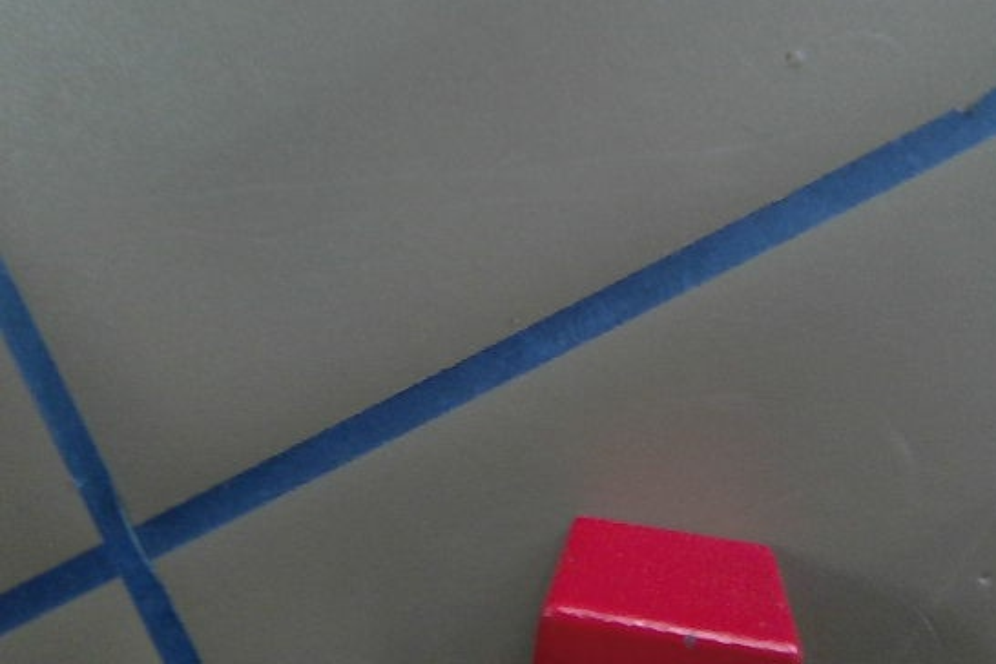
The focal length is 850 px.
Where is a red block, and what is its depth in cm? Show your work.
Location: (643, 595)
Edges: (549, 591), (783, 591)
Span in the image = 783 − 549 = 234 px
Actual span ≈ 5.0 cm
Depth = focal length × actual span ÷ span in the image = 850 × 5.0 ÷ 234 = 18.2 cm
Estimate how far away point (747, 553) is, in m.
0.194
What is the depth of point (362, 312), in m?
0.210
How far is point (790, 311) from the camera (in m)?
0.201
